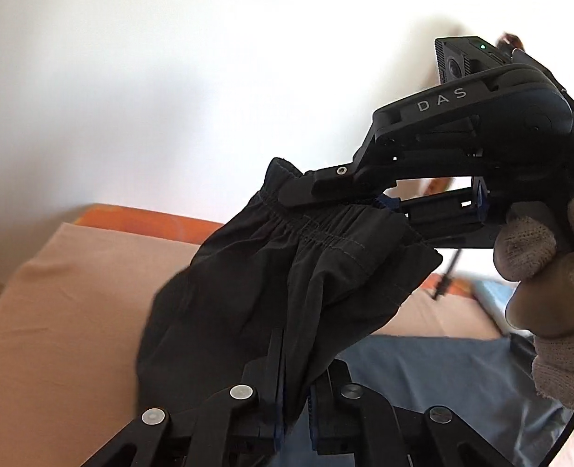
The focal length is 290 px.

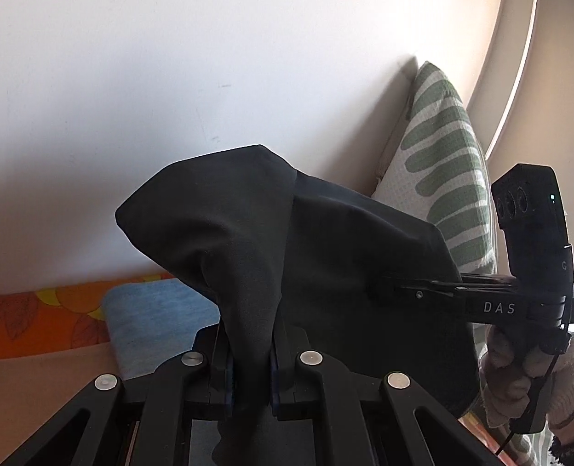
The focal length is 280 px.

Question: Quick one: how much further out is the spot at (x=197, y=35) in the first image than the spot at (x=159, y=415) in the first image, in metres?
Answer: 0.268 m more distance.

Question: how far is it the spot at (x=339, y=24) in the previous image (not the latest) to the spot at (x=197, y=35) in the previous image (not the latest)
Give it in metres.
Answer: roughly 0.204 m

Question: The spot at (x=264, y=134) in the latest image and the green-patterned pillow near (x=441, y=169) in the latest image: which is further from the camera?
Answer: The green-patterned pillow near (x=441, y=169) in the latest image is the farther one.

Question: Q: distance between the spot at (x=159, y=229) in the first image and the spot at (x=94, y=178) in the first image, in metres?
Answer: Approximately 0.182 m.

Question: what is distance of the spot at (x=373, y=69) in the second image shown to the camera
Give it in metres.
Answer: Close to 0.354 m.

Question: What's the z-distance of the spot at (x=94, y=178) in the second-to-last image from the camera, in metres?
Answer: Looks like 0.429 m.

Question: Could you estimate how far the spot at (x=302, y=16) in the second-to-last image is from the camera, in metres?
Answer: Approximately 0.324 m.

